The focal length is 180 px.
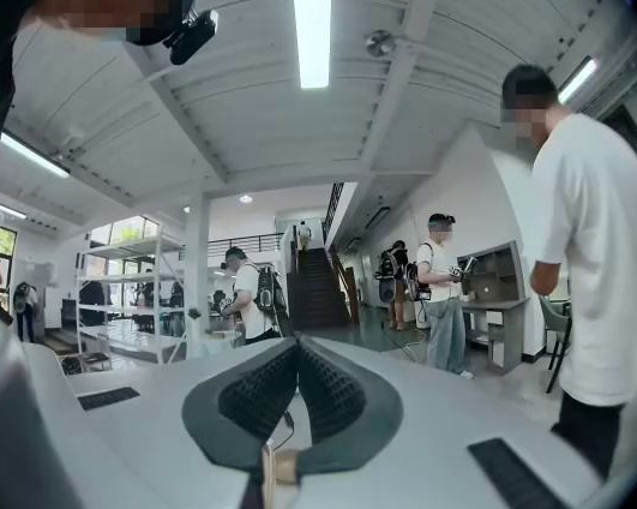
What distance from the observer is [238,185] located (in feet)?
8.085

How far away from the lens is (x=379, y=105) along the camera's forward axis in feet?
5.440

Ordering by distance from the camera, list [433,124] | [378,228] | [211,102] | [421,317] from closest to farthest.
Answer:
[211,102] → [433,124] → [421,317] → [378,228]

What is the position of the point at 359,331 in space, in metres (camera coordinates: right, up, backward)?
(0.859, -1.598, -3.604)

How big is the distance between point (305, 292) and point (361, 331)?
2.668 meters

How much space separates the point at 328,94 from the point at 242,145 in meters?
1.246

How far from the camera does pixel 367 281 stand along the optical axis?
6.835m

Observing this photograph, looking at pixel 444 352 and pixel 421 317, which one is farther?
pixel 421 317

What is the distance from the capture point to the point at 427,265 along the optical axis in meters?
1.668

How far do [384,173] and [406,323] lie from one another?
2.875 metres

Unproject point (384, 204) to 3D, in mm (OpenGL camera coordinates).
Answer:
(1688, 1248, -4427)

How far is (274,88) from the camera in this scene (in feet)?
4.445

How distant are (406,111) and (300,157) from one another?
1.558m

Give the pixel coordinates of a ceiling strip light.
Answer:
(308, 10)

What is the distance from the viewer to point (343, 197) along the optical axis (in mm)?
3981

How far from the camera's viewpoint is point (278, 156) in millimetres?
2366

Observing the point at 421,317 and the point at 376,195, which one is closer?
the point at 421,317

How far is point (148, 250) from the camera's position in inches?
81.54
